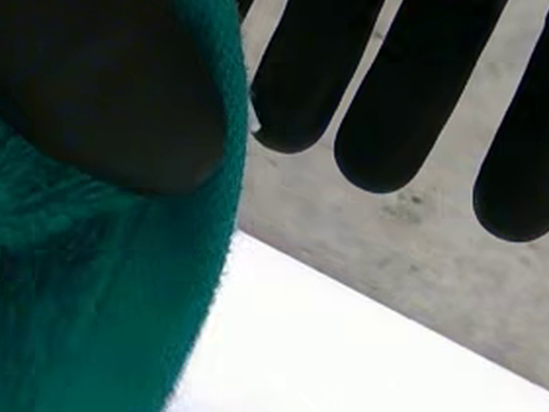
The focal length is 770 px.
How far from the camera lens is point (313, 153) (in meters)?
0.547

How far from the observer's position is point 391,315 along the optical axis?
0.521 metres

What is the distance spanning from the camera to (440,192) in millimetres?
528

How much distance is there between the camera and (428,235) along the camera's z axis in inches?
21.06

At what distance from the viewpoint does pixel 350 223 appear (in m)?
0.548

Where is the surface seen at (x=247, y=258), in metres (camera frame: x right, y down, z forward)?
(-0.018, 0.035, 0.508)

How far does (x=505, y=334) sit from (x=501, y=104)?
15.8 centimetres

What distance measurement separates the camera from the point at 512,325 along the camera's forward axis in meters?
0.529

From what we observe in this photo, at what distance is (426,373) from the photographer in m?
0.452

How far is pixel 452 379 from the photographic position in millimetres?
461

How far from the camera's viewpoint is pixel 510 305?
1.728 feet

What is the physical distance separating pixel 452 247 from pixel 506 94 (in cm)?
10.9

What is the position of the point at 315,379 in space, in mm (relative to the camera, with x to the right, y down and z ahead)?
(20, 85, 374)

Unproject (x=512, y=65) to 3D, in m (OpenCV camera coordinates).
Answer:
(0.155, -0.092, 0.502)
